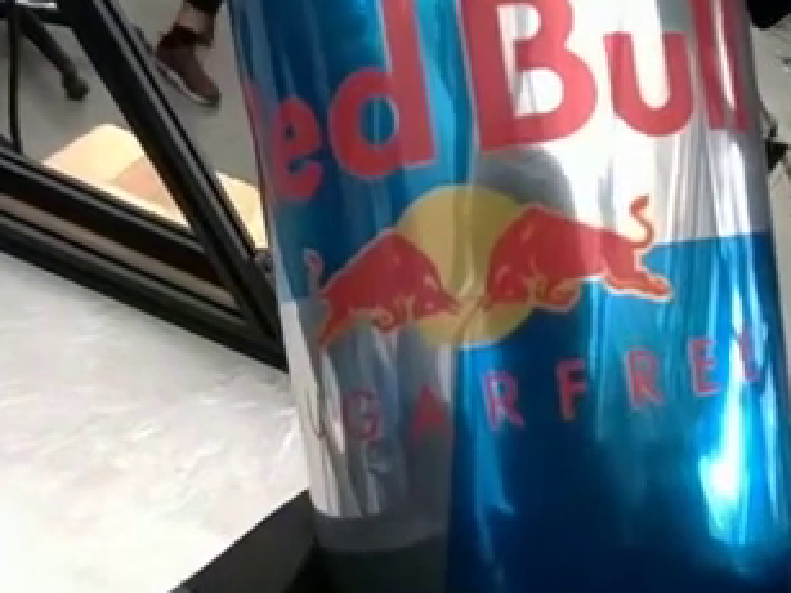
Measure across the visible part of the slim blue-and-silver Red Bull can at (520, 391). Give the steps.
Physical size ≈ 4.8 cm
Edge pixels: (302, 415), (783, 364)
Apparent size = √((783 − 302)² + (415 − 364)²) = 484 px
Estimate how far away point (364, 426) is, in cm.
7.7
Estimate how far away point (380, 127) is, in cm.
7.3
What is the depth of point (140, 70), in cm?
42.8
